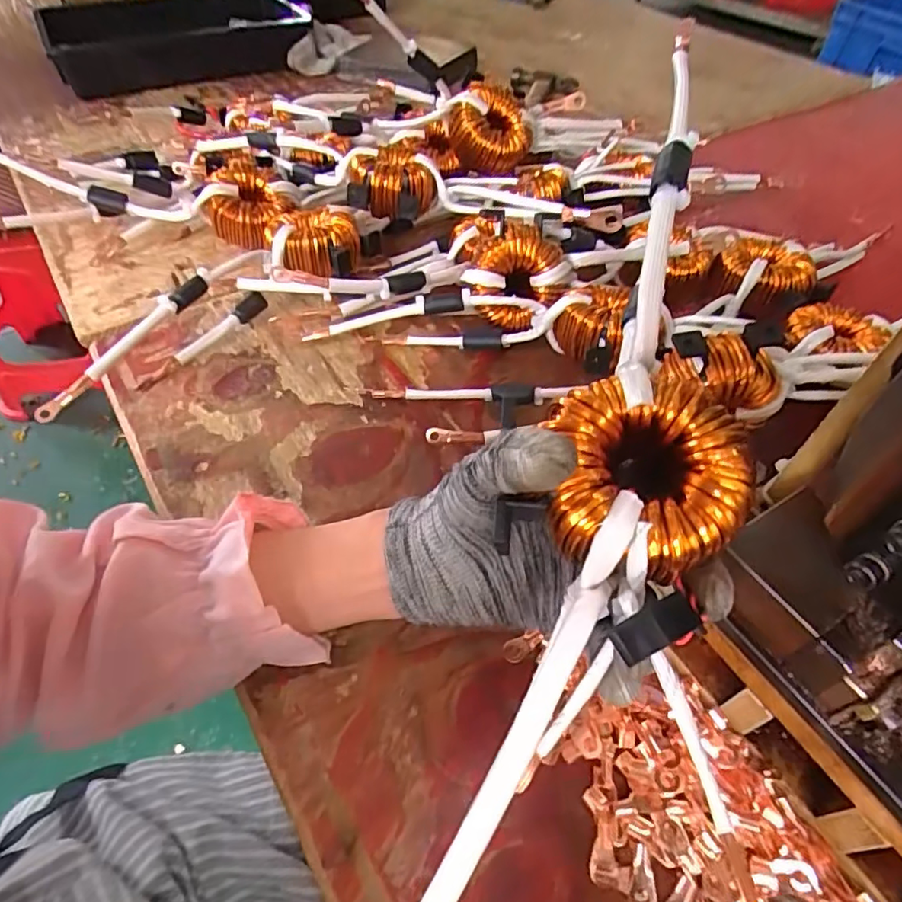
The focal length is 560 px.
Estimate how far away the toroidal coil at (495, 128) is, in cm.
52.8
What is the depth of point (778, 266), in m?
0.474
